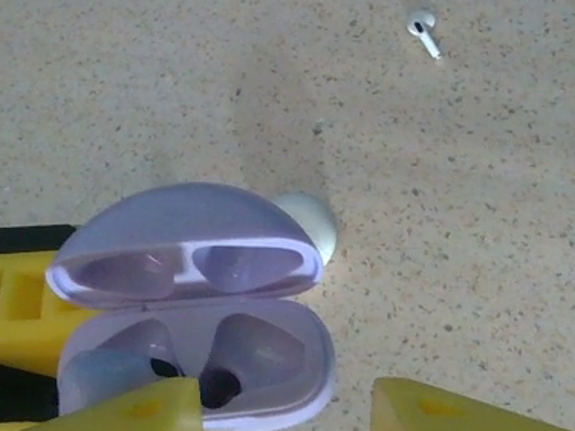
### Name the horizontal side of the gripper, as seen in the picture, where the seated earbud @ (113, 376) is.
Left.

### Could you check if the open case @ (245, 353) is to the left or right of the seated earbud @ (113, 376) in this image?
Right.

